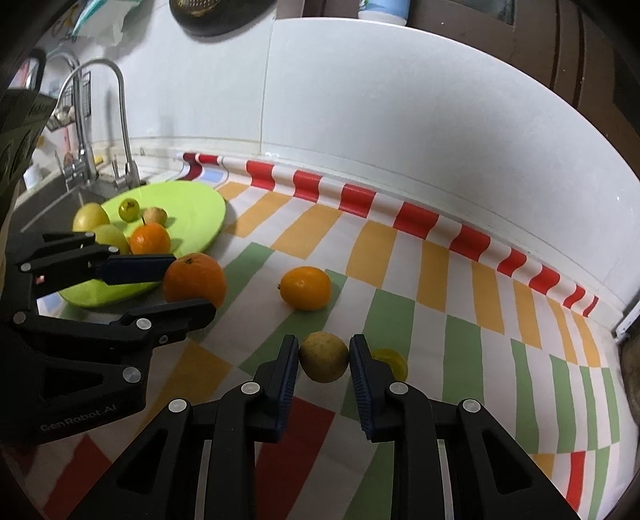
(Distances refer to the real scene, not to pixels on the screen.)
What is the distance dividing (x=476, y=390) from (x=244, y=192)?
1.126 ft

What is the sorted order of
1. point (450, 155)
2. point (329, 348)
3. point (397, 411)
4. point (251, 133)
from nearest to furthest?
point (397, 411)
point (329, 348)
point (450, 155)
point (251, 133)

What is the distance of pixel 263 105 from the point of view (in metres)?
0.264

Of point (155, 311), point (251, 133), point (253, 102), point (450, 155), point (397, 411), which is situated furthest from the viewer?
point (251, 133)

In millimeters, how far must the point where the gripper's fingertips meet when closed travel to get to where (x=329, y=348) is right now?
12

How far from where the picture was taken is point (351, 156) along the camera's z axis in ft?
0.910

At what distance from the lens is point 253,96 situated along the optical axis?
0.259 metres

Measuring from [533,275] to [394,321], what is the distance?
23.1 centimetres

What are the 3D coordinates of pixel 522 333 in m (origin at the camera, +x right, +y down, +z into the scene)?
(0.210, 0.061, 0.192)

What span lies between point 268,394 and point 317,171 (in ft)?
0.894

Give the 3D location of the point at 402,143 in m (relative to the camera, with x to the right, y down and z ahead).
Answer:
(0.090, -0.151, 0.244)

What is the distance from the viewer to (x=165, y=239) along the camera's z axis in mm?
183

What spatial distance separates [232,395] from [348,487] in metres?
0.090

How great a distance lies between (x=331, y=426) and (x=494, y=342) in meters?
0.166

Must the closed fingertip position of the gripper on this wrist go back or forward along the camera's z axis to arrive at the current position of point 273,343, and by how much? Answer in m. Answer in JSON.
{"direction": "forward", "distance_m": 0.031}

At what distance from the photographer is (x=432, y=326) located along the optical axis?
189 mm

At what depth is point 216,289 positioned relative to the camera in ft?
0.442

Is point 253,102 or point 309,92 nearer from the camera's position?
point 309,92

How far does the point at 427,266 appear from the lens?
0.246m

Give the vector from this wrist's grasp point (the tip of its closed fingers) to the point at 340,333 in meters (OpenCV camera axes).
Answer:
(0.011, 0.006, 0.045)

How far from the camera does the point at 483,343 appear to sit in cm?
18.0

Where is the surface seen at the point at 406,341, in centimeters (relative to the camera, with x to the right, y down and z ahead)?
(6.3, 5.0, 17.5)

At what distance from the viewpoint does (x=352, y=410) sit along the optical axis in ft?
0.438

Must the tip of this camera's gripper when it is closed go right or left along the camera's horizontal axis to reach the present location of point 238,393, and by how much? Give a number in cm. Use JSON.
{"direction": "left", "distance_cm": 3.1}

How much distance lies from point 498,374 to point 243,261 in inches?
9.71

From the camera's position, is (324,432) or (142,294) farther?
(142,294)

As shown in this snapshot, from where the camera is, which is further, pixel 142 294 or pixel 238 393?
pixel 142 294
